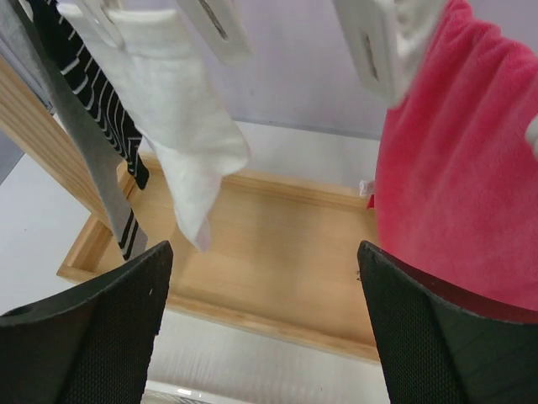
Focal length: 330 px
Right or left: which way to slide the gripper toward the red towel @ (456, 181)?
Right
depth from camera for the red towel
Roughly 27.7 centimeters
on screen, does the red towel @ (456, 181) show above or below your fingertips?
Above
